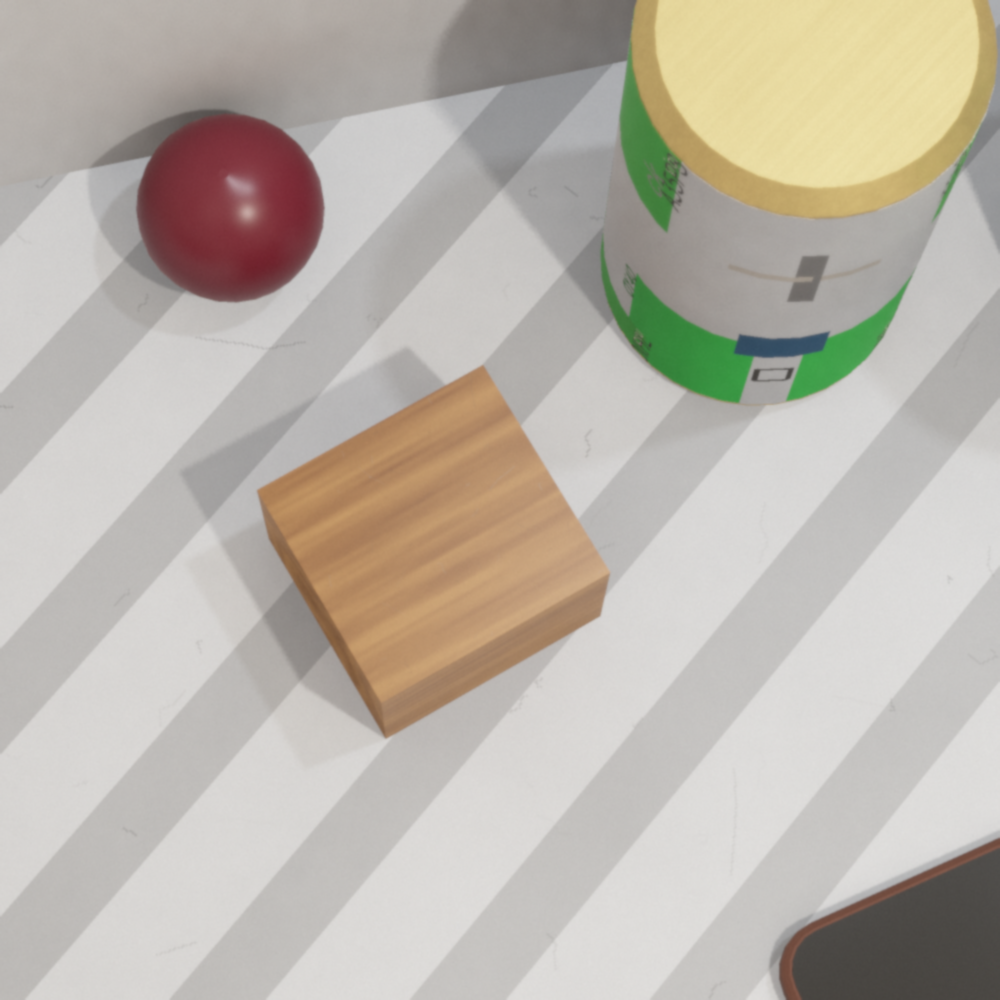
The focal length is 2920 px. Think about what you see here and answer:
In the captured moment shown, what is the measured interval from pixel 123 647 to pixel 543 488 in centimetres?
9.9

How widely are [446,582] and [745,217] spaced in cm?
10.3

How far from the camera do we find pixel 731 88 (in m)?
0.52

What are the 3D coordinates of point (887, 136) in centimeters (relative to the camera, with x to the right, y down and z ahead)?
(6.9, -6.4, 51.6)

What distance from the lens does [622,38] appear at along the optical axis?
2.094 ft

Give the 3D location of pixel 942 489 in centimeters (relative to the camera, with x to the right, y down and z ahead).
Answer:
(9.5, -0.2, 62.6)

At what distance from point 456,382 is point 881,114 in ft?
0.38

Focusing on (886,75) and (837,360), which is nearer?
(886,75)

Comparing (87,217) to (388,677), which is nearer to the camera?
(388,677)

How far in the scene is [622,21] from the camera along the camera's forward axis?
629 mm

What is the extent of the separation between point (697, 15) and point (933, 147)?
0.158 feet

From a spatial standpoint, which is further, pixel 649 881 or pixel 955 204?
pixel 955 204

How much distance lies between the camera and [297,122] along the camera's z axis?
0.64 m

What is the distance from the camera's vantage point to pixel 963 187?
644 millimetres

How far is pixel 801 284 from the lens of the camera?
550 millimetres

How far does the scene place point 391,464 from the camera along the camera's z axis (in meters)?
0.58

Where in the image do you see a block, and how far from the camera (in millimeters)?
[434,550], 580 millimeters

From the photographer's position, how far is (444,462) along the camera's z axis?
1.919ft
